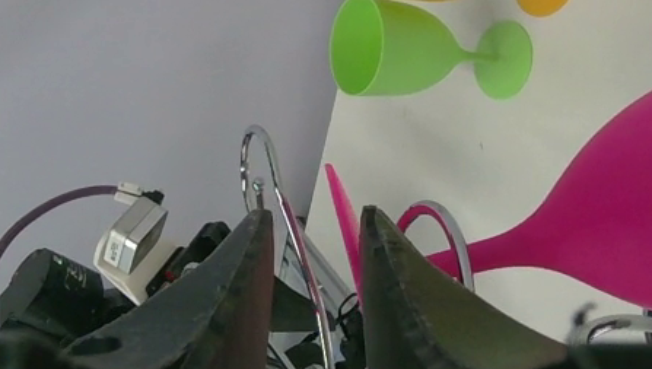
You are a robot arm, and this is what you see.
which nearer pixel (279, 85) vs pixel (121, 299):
Pixel (121, 299)
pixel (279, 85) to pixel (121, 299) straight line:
17 inches
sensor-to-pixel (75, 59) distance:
28 inches
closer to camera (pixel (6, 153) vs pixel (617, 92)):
Pixel (617, 92)
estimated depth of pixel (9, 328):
19 inches
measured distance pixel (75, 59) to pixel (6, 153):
6 inches
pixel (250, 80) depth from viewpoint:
33 inches
